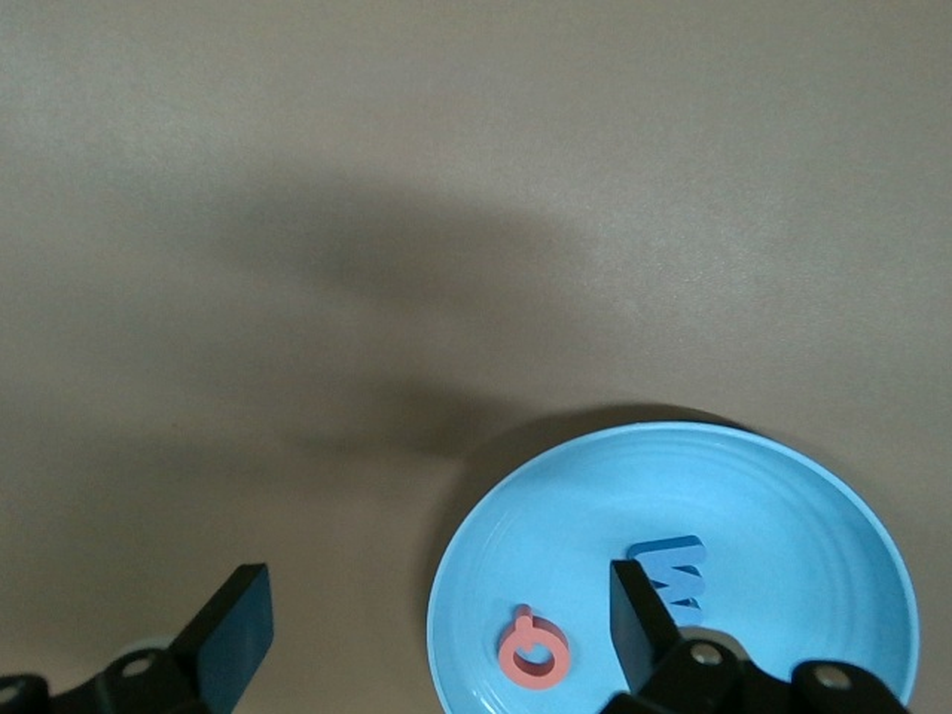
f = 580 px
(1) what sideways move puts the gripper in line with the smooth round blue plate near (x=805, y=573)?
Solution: right: 5.9 in
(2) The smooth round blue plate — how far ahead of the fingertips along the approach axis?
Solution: about 2.9 in
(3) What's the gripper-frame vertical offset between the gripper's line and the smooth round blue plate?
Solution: down: 1.6 in
